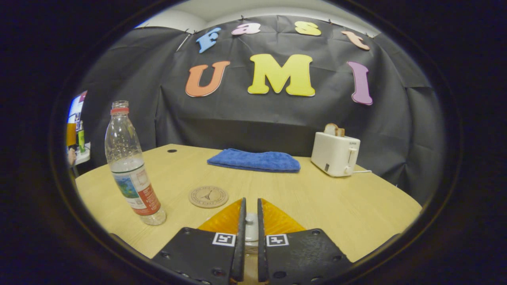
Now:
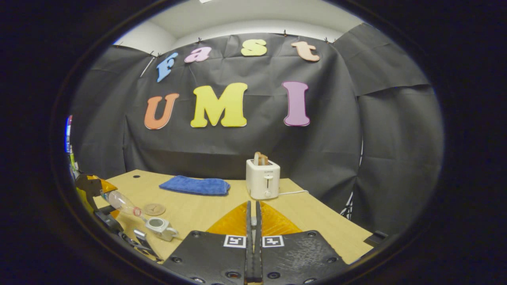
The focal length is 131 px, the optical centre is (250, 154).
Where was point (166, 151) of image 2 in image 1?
[214, 121]
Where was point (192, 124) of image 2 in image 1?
[250, 90]
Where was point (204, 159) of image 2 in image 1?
[265, 130]
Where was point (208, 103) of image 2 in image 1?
[270, 69]
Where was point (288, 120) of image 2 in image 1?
[355, 97]
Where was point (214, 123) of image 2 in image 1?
[277, 90]
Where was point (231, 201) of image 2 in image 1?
[307, 179]
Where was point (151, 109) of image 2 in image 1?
[194, 77]
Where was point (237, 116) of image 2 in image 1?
[304, 85]
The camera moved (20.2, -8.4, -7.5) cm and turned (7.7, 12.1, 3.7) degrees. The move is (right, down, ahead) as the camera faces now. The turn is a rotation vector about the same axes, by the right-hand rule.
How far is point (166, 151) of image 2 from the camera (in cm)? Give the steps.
Match in image 1: (214, 121)
Lens distortion: too large to triangulate
Depth by eye ≈ 74.3 cm
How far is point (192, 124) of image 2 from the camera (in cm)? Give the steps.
Match in image 1: (250, 90)
Lens distortion: too large to triangulate
Depth by eye ≈ 74.2 cm
